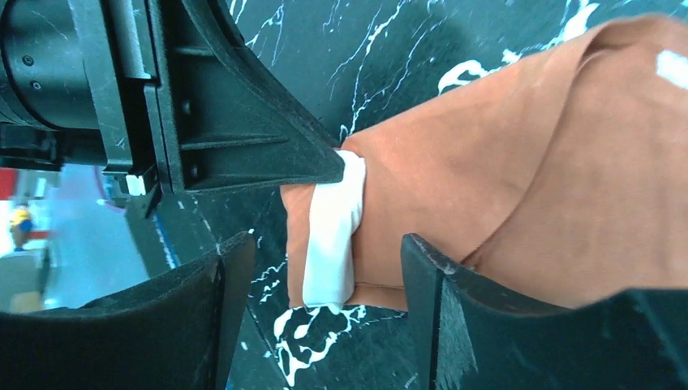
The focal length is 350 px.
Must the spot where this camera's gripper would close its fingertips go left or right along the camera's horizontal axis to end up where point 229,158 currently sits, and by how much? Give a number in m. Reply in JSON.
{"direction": "left", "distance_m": 0.047}

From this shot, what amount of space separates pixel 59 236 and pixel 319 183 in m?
0.70

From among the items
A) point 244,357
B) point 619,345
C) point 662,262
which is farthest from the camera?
point 244,357

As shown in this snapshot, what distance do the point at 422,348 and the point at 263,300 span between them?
0.16 meters

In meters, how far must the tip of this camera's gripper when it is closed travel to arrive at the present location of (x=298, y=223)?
0.05

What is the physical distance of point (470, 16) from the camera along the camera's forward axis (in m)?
0.16

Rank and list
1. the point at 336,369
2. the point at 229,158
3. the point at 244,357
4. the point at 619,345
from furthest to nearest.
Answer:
1. the point at 244,357
2. the point at 336,369
3. the point at 229,158
4. the point at 619,345

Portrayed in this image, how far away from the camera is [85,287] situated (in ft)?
1.75

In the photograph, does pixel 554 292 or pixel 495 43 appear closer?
pixel 554 292

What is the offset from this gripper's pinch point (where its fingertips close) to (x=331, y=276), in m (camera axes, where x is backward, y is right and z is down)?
(-0.030, 0.001, 0.022)

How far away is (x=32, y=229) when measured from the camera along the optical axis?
2.343 feet

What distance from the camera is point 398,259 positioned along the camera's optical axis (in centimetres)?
17.1

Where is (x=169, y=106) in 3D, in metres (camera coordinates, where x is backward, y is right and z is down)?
(-0.138, -0.070, -0.037)

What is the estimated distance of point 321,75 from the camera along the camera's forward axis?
0.21 meters

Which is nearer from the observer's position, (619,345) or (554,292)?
(619,345)

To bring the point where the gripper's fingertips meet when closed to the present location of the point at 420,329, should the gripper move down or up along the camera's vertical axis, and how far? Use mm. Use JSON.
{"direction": "down", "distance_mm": 25}

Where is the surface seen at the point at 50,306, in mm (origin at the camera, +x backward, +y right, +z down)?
(-687, -581, 213)

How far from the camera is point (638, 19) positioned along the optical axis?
0.368ft

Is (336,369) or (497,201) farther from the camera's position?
(336,369)

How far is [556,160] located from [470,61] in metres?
0.06

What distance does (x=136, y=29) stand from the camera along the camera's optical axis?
126 millimetres

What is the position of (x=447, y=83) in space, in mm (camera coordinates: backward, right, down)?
(-163, 48, -54)

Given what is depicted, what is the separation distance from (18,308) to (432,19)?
126.4 centimetres

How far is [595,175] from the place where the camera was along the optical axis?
0.12 metres

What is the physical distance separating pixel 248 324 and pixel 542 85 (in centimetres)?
23.9

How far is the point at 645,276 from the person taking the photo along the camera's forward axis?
0.11 meters
